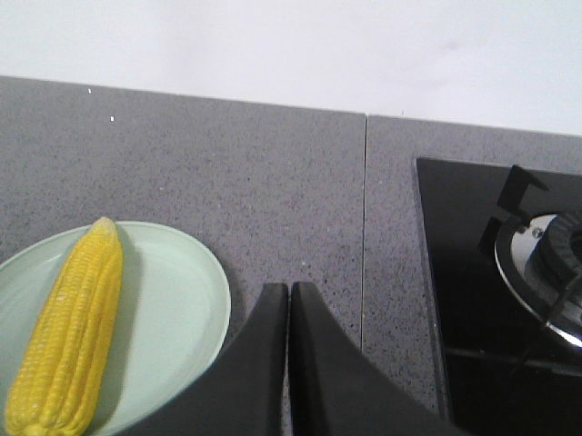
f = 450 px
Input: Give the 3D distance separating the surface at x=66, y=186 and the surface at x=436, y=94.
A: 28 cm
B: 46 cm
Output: B: 46 cm
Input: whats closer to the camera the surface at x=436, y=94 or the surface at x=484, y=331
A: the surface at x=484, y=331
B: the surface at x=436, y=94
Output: A: the surface at x=484, y=331
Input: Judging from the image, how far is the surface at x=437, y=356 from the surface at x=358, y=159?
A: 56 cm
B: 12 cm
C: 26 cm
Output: C: 26 cm
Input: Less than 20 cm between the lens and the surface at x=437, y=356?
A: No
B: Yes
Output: A: No
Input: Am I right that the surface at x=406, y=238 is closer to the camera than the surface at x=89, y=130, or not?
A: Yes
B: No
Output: A: Yes
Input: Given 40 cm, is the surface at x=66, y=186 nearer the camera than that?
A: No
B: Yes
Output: A: No
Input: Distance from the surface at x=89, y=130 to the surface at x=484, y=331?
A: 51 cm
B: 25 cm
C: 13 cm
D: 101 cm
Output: A: 51 cm
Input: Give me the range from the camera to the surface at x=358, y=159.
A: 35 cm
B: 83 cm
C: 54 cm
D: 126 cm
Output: C: 54 cm
